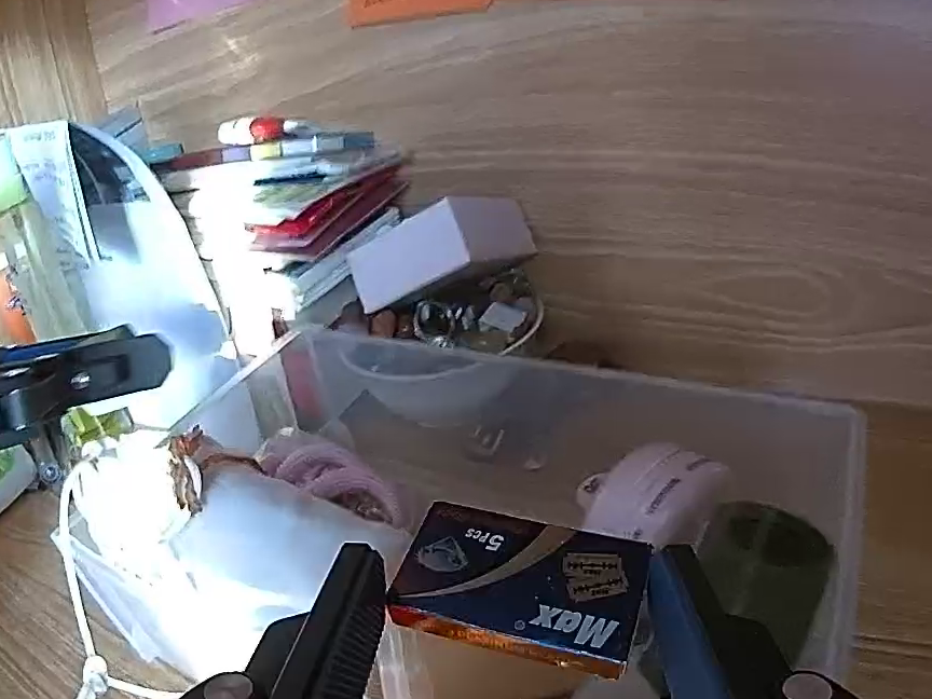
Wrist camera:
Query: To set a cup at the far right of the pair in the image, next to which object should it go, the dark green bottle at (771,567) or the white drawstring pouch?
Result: The dark green bottle.
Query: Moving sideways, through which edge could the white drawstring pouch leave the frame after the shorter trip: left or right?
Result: Left.
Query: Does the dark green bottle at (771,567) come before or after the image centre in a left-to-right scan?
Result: After.
